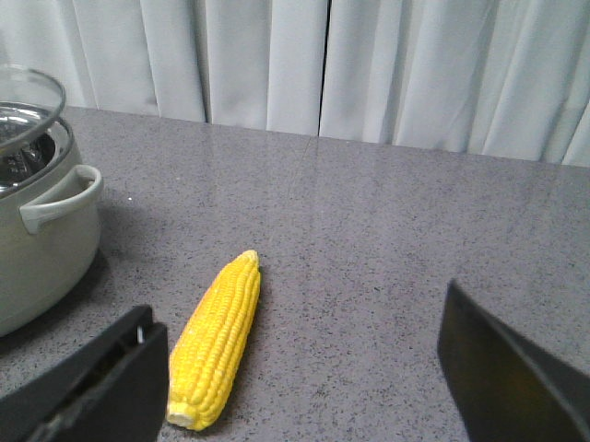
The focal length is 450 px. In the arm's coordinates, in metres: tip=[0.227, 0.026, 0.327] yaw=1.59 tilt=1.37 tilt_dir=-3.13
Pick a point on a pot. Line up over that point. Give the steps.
Pot: at (50, 226)
Going straight down, the gripper lands: below the picture
Offset right in the picture ~ -0.193 m
Offset up in the picture ~ 0.217 m
Picture right, in the arm's axes = (cos(yaw), sin(yaw)) = (cos(1.59), sin(1.59)) = (-0.019, 1.000)
Picture up, in the arm's axes = (-sin(yaw), cos(yaw)) = (-1.000, -0.019)
Move = offset right * picture right + offset up * picture up = -0.193 * (-0.019, 1.000) + 0.217 * (-1.000, -0.019) = (-0.213, -0.197) m
Target = tip + move = (0.227, 0.026) + (-0.213, -0.197) = (0.014, -0.171) m
Distance to move = sqrt((-0.213)**2 + (-0.197)**2) = 0.290 m
Lined up to begin with (within 0.02 m)? 0.290 >= 0.02, so no
